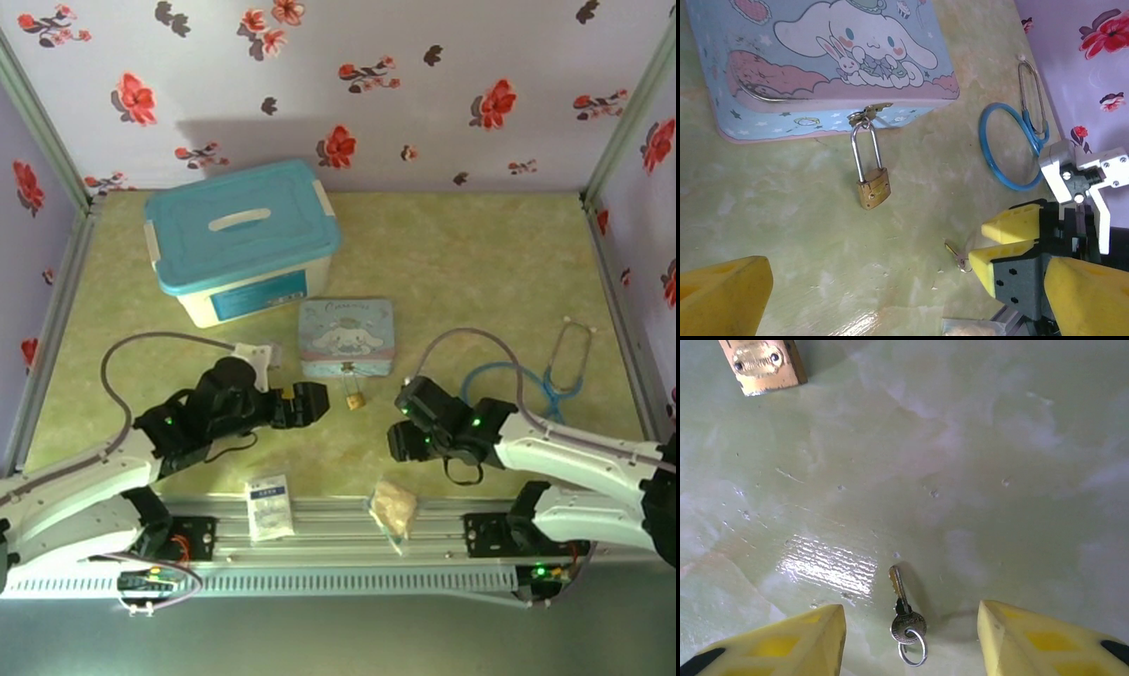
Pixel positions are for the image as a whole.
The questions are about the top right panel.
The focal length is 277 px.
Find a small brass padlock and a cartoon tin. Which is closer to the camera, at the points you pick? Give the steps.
Small brass padlock: at (873, 190), depth ≈ 22.3 cm
Cartoon tin: at (821, 57), depth ≈ 15.5 cm
Comparison: 15.5 < 22.3
Closer to the camera: cartoon tin
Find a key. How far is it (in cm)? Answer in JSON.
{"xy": [957, 255], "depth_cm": 29.3}
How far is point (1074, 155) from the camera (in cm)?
20.0
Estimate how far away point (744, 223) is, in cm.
17.6
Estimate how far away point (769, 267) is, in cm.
9.5
